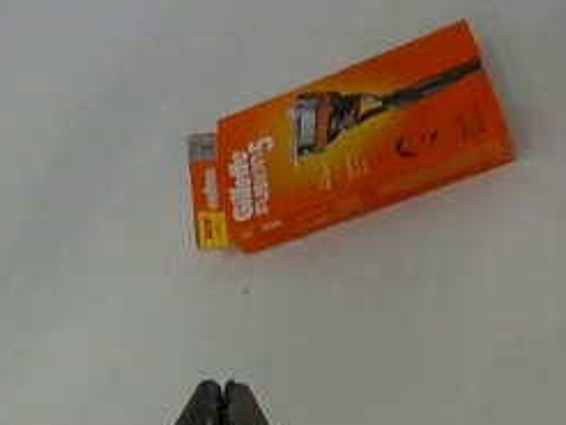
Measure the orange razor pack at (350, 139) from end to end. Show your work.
True size ≈ 19.6 cm
Edges: (194, 195), (491, 89)
Apparent size = √((491 - 194)² + (195 - 89)²) = 315 px
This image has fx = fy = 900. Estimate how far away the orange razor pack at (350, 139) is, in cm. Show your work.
Depth = focal length · true size / apparent size = 900 · 19.6 / 315 = 56.0 cm
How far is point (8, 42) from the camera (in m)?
0.83
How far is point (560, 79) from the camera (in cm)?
53.5
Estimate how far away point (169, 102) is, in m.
0.69
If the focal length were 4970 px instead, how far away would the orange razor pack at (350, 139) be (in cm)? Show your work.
Depth = focal length · true size / apparent size = 4970 · 19.6 / 315 = 309.2 cm
